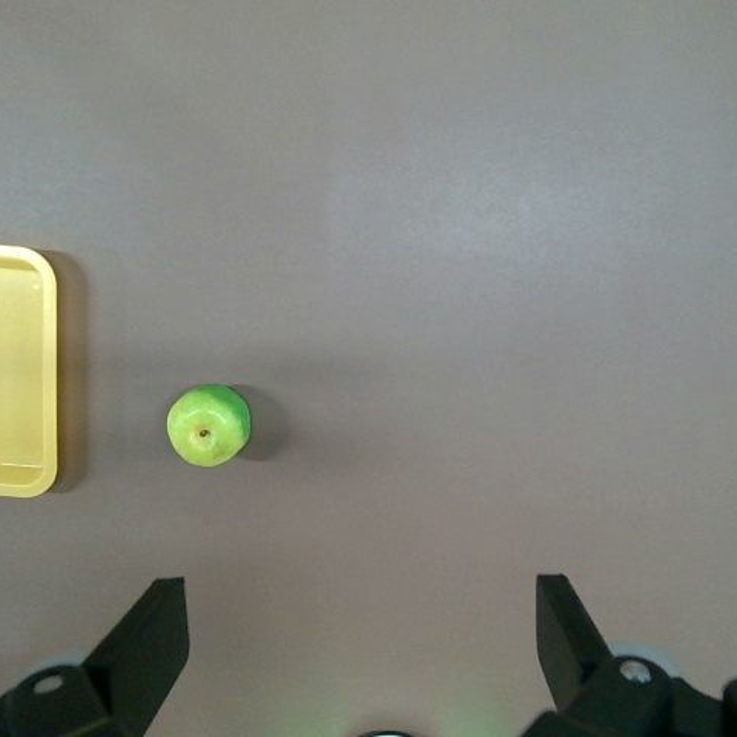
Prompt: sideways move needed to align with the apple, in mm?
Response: 171 mm to the left

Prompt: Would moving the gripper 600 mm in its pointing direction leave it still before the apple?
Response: no

